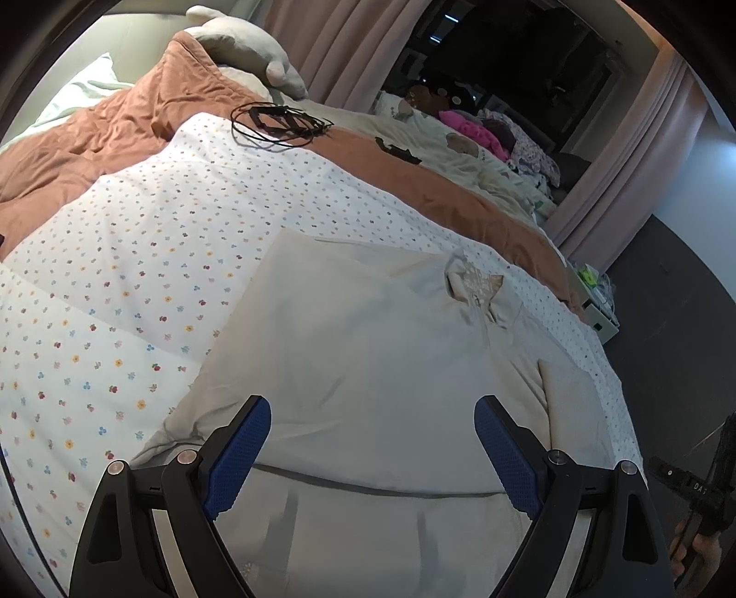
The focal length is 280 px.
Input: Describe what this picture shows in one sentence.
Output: A two-armed gripper setup with dark blue pads faces a beige garment spread out on a bed with a white patterned sheet, with a coiled black cable, a plush toy and pink curtains behind.
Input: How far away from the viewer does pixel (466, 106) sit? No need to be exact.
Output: 1474 millimeters
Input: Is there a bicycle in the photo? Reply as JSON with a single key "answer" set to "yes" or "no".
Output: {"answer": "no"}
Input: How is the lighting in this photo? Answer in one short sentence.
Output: The room is lit with soft, somewhat dim indoor light.
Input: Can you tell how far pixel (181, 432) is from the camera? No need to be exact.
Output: 149 millimeters
